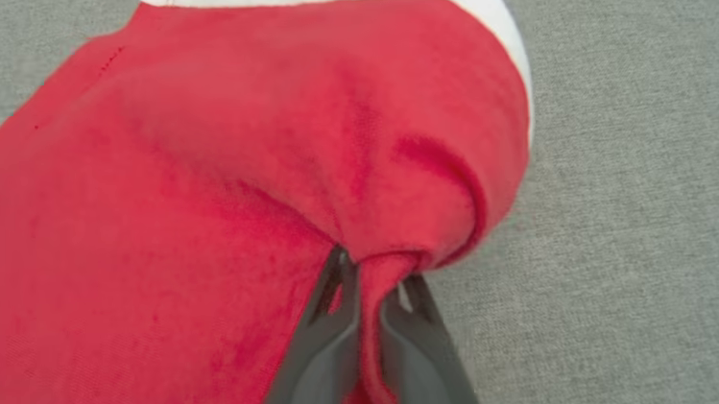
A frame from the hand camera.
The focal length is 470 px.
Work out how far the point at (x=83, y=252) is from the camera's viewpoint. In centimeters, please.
12.6cm.
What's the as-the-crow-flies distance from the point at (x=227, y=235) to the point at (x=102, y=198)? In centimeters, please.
3.9cm.
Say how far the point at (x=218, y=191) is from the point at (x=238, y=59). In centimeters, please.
3.9cm.
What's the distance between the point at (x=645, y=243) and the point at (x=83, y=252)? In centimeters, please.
17.6cm.
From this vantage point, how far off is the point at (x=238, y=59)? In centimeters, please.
13.4cm.
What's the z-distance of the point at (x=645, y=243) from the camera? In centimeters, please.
16.2cm.
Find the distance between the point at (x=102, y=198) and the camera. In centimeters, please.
12.9cm.
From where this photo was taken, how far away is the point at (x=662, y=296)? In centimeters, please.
15.4cm.
